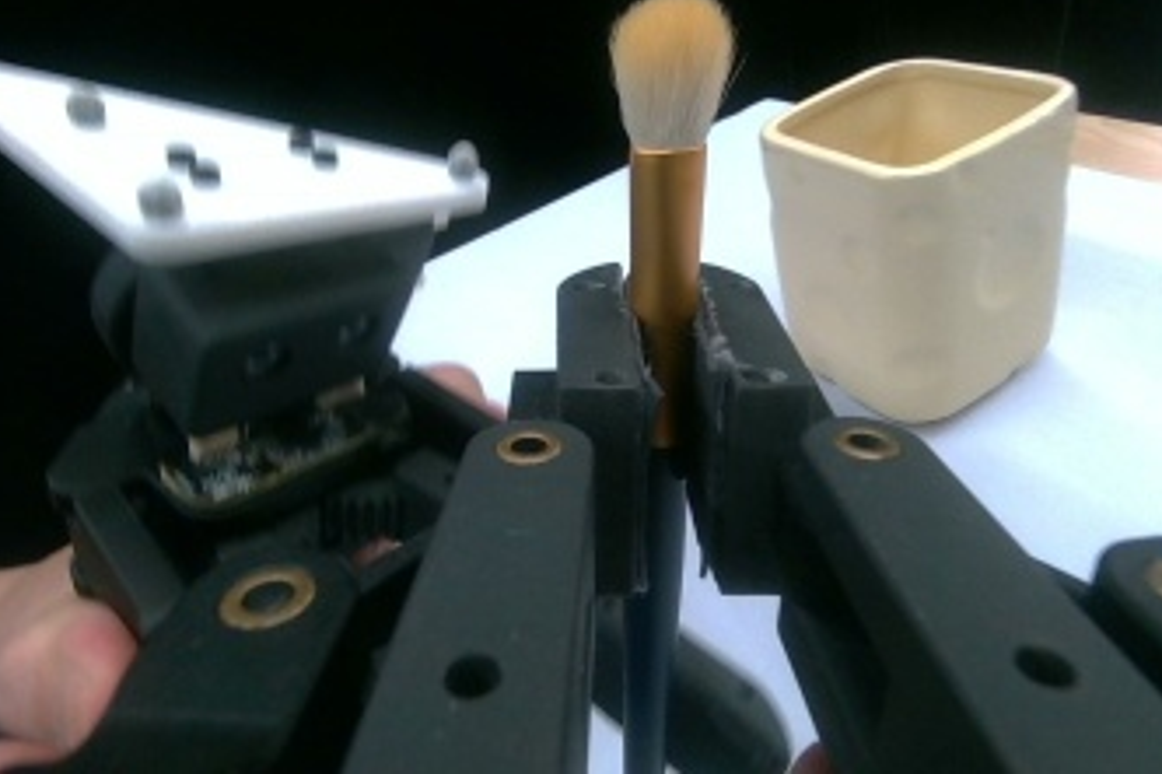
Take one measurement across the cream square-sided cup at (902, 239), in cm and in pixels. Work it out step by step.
Real span: about 9.9 cm
Edge pixels: (772, 226), (1058, 255)
Span in the image = sqrt((1058 - 772)^2 + (255 - 226)^2) = 287 px
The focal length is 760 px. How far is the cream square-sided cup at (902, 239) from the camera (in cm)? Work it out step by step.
Depth = focal length * real span / span in the image = 760 * 9.9 / 287 = 26.2 cm
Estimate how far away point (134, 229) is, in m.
0.101
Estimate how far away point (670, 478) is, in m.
0.104
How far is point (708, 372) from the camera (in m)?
0.087
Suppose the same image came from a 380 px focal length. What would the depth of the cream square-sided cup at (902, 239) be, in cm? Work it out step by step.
Depth = focal length * real span / span in the image = 380 * 9.9 / 287 = 13.1 cm
